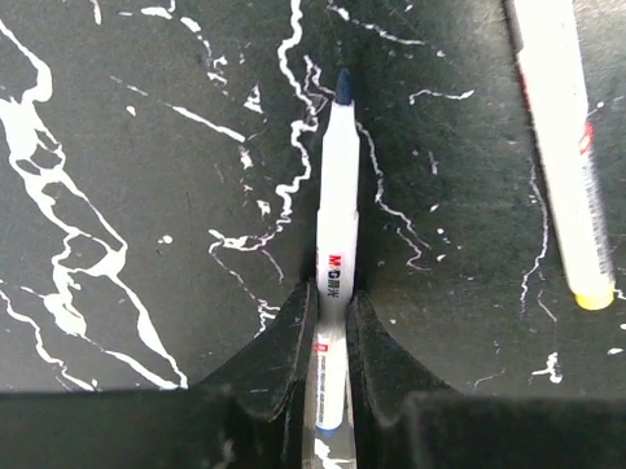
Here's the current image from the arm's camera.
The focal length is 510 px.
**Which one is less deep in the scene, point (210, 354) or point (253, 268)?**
Point (253, 268)

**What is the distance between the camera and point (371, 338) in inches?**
3.9 inches

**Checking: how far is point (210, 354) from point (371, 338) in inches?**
3.7 inches

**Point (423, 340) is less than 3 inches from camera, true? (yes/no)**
No

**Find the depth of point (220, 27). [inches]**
4.1 inches

